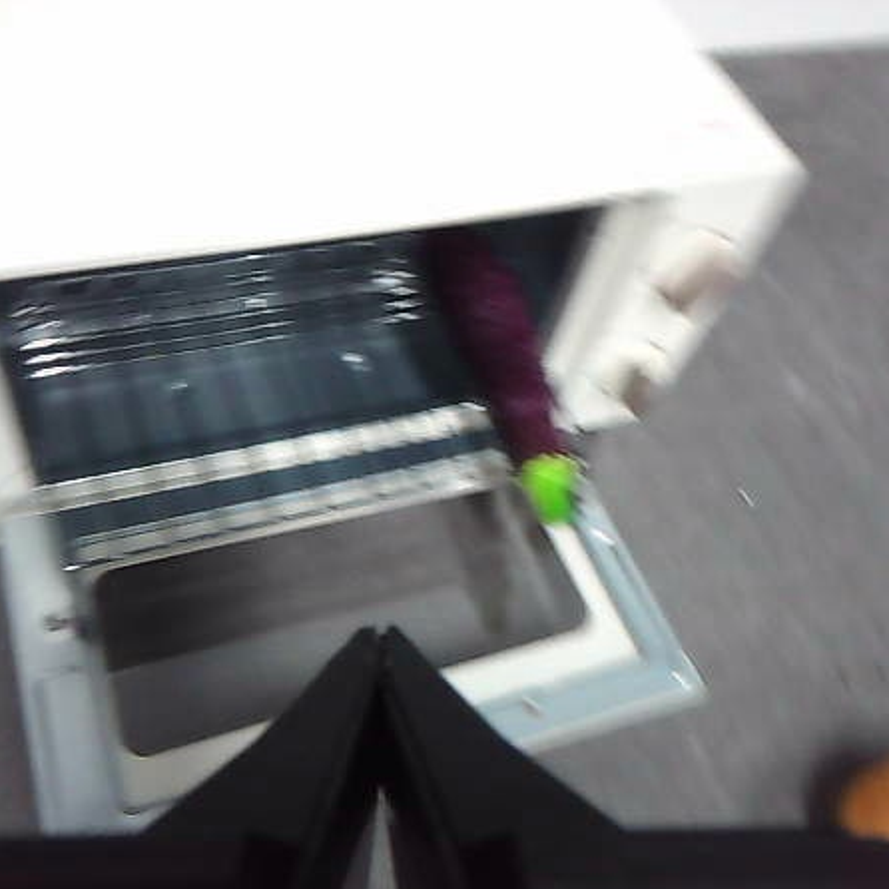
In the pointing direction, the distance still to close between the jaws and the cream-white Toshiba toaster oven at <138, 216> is 22 cm.
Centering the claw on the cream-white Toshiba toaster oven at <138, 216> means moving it 8 cm left and 5 cm up.
